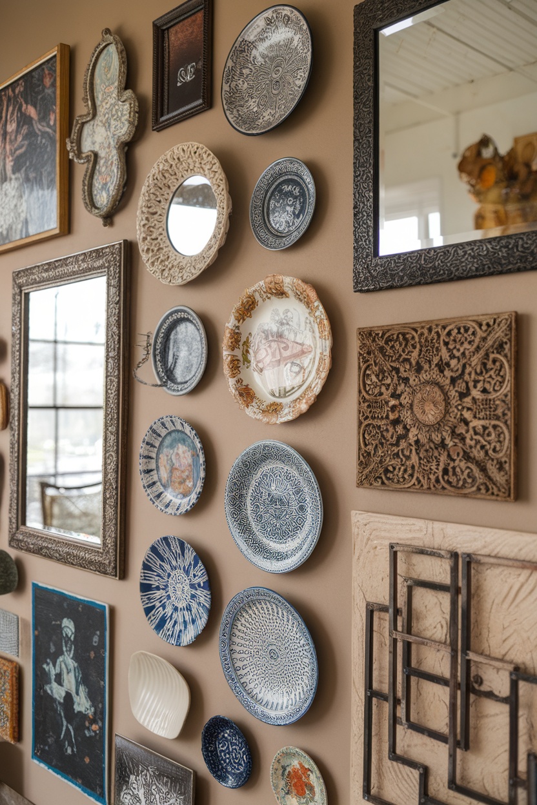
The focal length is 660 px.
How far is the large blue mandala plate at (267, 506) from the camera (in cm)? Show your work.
Edges: (271, 439), (272, 573)
Physical size ≈ 28.7 cm
Size in the image = √((272 - 271)² + (573 - 439)²) = 134 px
Distance = focal length · physical size / size in the image = 660 · 28.7 / 134 = 141.4 cm
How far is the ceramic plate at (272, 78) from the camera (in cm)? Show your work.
Edges: (297, 8), (236, 130)
Physical size ≈ 30.1 cm
Size in the image = √((297 - 236)² + (130 - 8)²) = 136 px
Distance = focal length · physical size / size in the image = 660 · 30.1 / 136 = 146.1 cm
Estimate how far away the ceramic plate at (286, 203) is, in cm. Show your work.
Edges: (284, 157), (283, 248)
Physical size ≈ 19.8 cm
Size in the image = √((284 - 283)² + (248 - 157)²) = 91 px
Distance = focal length · physical size / size in the image = 660 · 19.8 / 91 = 143.6 cm
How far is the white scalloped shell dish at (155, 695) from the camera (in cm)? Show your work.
Edges: (158, 656), (159, 735)
Physical size ≈ 20.0 cm
Size in the image = √((159 - 158)² + (735 - 656)²) = 79 px
Distance = focal length · physical size / size in the image = 660 · 20.0 / 79 = 167.1 cm
